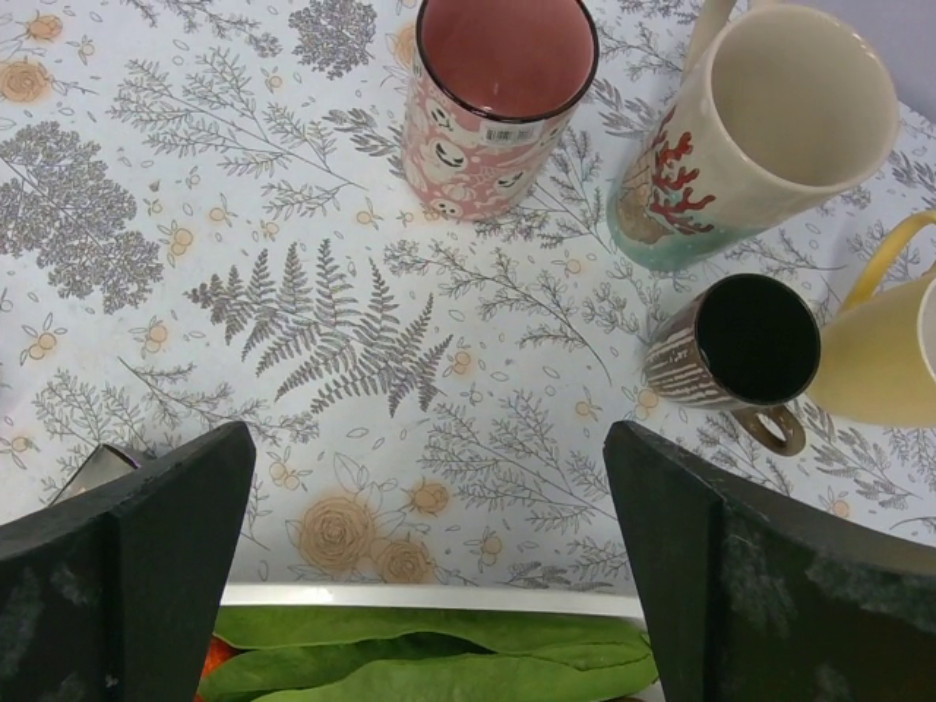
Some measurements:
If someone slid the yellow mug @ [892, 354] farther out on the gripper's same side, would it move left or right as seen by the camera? right
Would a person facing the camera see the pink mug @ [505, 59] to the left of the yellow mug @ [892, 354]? no
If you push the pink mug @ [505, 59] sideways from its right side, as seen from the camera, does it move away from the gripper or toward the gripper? toward the gripper
